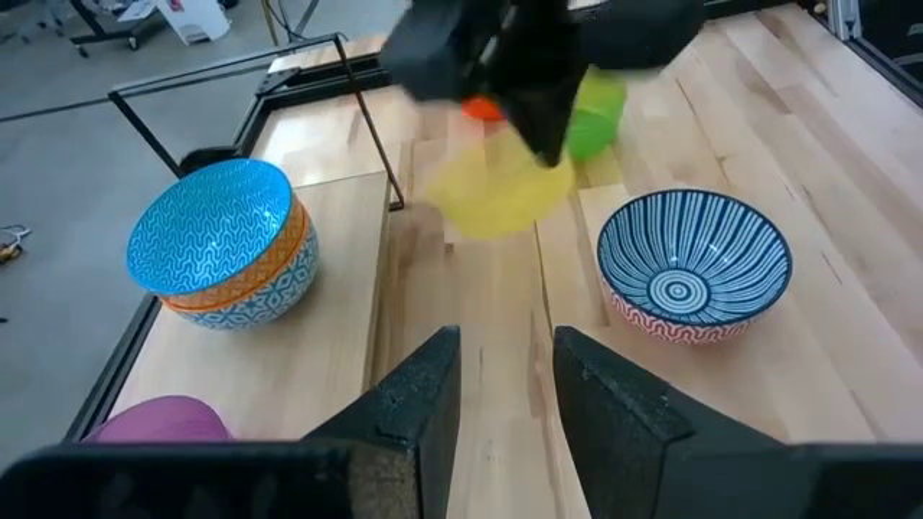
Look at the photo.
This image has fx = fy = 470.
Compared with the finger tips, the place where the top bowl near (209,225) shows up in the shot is higher.
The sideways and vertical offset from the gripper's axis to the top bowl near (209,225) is 211 millimeters to the left and 39 millimeters down.
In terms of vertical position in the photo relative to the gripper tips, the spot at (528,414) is further down.
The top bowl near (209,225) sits 332 millimeters from the gripper's fingertips.
